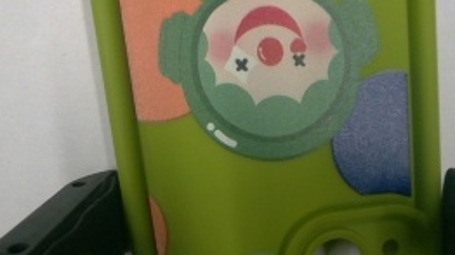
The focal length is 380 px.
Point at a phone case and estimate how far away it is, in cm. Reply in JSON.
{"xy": [268, 49], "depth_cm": 7.3}
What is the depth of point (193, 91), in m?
0.074
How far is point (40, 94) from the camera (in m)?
0.093
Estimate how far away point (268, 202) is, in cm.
7.8
